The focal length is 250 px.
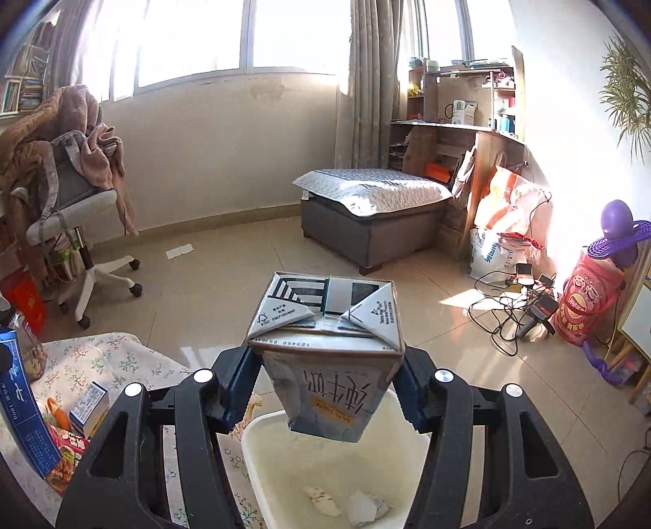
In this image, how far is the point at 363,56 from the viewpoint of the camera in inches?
44.78

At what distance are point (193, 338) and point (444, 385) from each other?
2.816ft

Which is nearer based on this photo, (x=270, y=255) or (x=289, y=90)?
(x=270, y=255)

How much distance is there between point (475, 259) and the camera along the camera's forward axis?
1054mm

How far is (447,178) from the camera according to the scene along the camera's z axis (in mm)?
1367

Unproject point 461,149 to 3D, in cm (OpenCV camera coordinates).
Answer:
(85.5, -73.0, 129.0)

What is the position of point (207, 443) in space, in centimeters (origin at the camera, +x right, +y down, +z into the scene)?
(-3.0, 4.5, 4.6)

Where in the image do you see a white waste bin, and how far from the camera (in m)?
[285,455], 0.346 m

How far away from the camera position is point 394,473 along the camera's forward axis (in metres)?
0.32

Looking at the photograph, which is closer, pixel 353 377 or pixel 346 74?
pixel 353 377

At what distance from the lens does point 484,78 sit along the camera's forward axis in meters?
0.94

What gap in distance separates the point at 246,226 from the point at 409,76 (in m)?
1.72

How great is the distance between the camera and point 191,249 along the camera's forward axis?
1335 mm

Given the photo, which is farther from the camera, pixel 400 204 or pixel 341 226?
pixel 341 226

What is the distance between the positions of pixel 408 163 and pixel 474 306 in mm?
1043

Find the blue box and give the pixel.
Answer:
(20, 407)

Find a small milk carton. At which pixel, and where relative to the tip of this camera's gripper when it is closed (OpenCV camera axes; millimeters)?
(329,358), offset (0, -4, -45)

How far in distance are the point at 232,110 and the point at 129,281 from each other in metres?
1.19

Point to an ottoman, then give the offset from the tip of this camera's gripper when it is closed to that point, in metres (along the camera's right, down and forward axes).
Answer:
(370, 211), offset (0.163, -0.235, 0.766)

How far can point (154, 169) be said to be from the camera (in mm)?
1297

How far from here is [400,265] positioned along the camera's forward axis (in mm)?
1160
